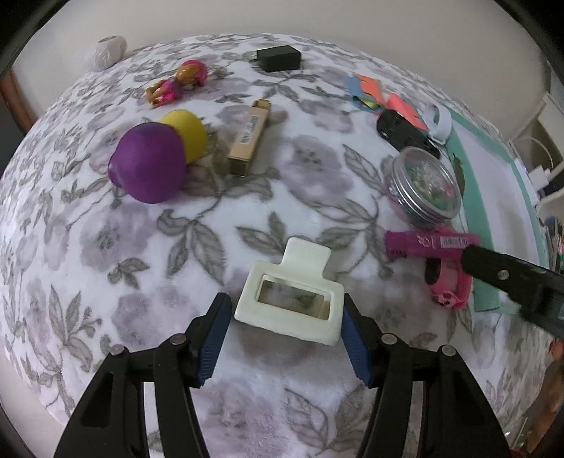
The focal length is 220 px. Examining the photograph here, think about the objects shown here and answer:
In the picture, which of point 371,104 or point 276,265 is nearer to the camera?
point 276,265

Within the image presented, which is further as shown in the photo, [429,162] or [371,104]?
[371,104]

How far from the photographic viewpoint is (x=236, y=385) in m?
0.105

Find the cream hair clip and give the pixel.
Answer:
[290,305]

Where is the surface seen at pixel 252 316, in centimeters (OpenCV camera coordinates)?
(-1.3, 3.3, 9.2)

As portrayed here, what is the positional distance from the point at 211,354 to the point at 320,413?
86 millimetres

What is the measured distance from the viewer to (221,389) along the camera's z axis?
10.3cm

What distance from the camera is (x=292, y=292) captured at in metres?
0.129

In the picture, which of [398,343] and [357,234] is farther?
[357,234]

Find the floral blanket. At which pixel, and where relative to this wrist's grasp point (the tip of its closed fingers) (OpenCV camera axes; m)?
(141, 275), offset (-0.093, -0.012, -0.008)

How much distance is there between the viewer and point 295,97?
0.662 ft

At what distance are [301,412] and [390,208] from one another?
16.2cm

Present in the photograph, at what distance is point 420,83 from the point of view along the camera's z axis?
0.288m

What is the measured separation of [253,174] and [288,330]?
4.52 inches

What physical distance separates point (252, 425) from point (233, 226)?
0.130 metres

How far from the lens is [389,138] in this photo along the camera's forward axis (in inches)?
7.38

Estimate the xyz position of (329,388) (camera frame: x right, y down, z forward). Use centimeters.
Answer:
(3.0, 9.0, 10.9)

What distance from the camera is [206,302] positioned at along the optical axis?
0.400 ft

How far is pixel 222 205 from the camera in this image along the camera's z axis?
14.6 centimetres
